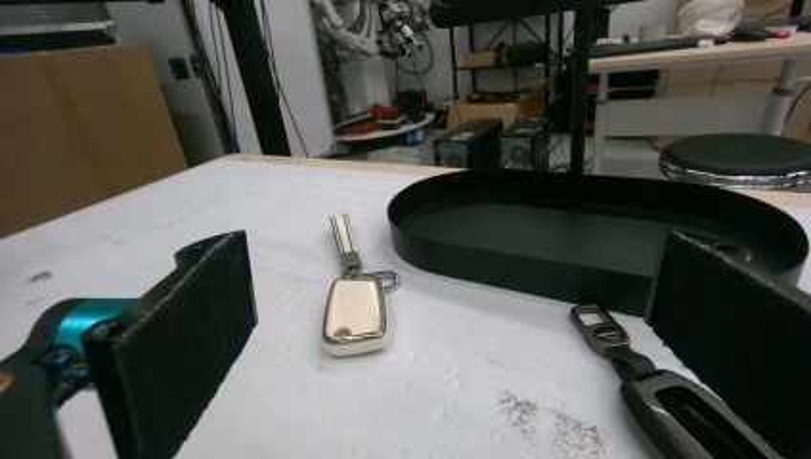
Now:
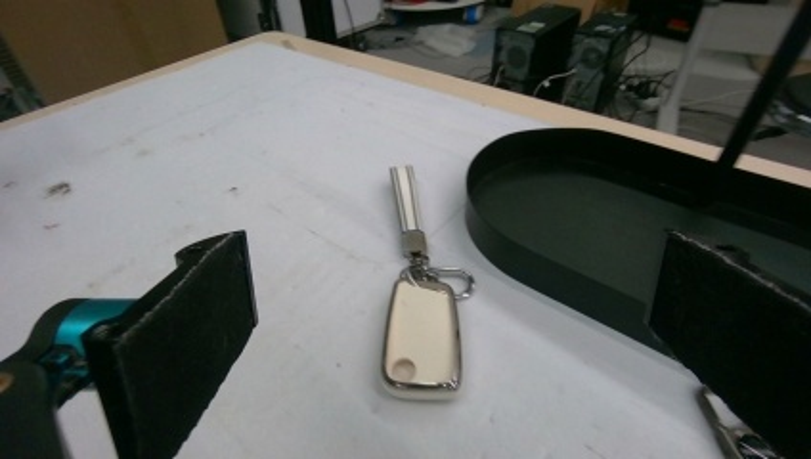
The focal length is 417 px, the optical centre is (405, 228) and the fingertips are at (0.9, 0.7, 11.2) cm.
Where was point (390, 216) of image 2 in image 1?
[332, 250]
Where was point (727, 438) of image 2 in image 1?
[589, 333]
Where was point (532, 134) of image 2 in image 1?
[441, 178]
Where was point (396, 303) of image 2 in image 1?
[334, 293]
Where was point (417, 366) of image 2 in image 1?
[352, 329]
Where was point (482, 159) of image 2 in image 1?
[402, 200]
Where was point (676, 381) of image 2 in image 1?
[556, 312]
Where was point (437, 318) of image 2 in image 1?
[366, 297]
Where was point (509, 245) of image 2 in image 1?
[427, 245]
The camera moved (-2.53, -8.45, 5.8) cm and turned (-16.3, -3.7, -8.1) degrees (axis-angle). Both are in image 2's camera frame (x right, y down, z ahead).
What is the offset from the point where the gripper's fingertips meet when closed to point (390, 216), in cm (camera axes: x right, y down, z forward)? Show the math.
Same point in image 1: (332, 250)
Lens distortion: small
Without the rotation = (332, 250) rotated by (16.3, 3.7, 8.1) degrees = (364, 121)
Shift in y = 121 - 216 = -95 px
Pixels from centre = 121 - 228 = -107 px
Depth = (focal length · move down - pixels from centre · move ahead) / shift = (417 · (-8.45) - (-107) · 5.8) / (-95) = (-3523.65 - (-620.6)) / (-95) = -2903.05 / (-95) = 30.6 cm
Right of the camera = (x - centre x) · depth / focal length = (390 - 405) · 30.6 / 417 = -1.1 cm
Down from the camera = (y - centre y) · depth / focal length = (216 - 228) · 30.6 / 417 = -0.9 cm
Offset = (right, down, depth) - fingertips = (-1.1, -0.9, 30.6) - (0.9, 0.7, 11.2) = (-2.0, -1.6, 19.4) cm
Between the fingers? no
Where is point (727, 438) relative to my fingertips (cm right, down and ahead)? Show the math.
Same point in image 1: (589, 333)
Lens distortion: small
Without the rotation = (589, 333) rotated by (16.3, 3.7, 8.1) degrees = (606, 240)
Shift in y = 240 - 438 = -198 px
Pixels from centre = 240 - 228 = 12 px
Depth = (focal length · move down - pixels from centre · move ahead) / shift = (417 · (-8.45) - 12 · 5.8) / (-198) = (-3523.65 - 69.6) / (-198) = -3593.25 / (-198) = 18.1 cm
Right of the camera = (x - centre x) · depth / focal length = (727 - 405) · 18.1 / 417 = 14.0 cm
Down from the camera = (y - centre y) · depth / focal length = (438 - 228) · 18.1 / 417 = 9.1 cm
Offset = (right, down, depth) - fingertips = (14.0, 9.1, 18.1) - (0.9, 0.7, 11.2) = (13.1, 8.4, 6.9) cm
Between the fingers? no
